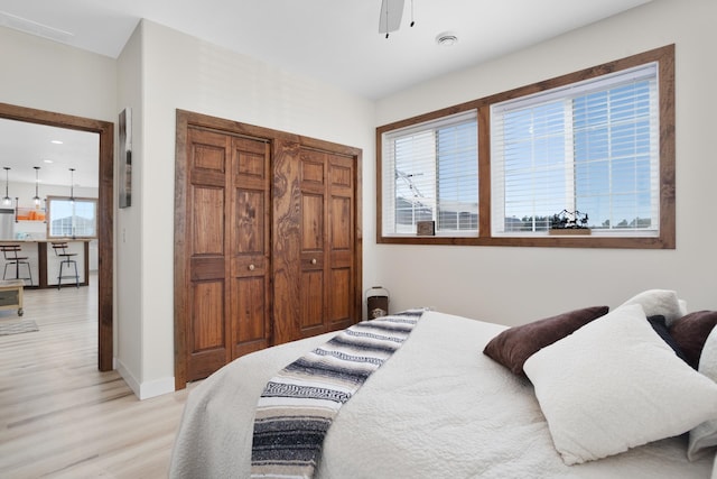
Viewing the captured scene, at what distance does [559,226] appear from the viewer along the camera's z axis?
3031 millimetres

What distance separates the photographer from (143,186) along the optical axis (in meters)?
2.73

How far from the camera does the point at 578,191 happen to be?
3.00 meters

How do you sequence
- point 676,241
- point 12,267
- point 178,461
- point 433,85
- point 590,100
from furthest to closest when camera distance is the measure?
point 12,267 > point 433,85 > point 590,100 > point 676,241 > point 178,461

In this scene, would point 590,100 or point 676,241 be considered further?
point 590,100

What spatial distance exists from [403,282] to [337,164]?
1441 millimetres

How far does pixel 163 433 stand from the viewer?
2.23m

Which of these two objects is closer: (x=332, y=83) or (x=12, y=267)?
(x=332, y=83)

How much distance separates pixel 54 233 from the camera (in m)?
10.6

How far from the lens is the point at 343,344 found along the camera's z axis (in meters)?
1.73

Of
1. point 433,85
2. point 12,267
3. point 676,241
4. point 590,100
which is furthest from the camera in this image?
point 12,267

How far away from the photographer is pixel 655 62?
2.54 meters

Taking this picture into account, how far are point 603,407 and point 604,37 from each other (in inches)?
113

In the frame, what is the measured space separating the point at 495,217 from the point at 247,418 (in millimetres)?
2801

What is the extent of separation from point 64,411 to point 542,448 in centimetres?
291

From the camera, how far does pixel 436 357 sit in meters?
1.57

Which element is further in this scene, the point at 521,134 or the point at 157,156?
the point at 521,134

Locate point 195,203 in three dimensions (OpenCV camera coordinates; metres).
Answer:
(-1.29, -0.28, 3.04)

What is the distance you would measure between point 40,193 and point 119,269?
960cm

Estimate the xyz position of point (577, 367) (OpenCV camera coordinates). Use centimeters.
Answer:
(60, 35, 105)

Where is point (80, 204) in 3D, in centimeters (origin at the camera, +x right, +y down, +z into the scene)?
(-797, -99, 1097)

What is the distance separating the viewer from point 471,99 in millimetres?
3521

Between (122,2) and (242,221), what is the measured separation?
170cm
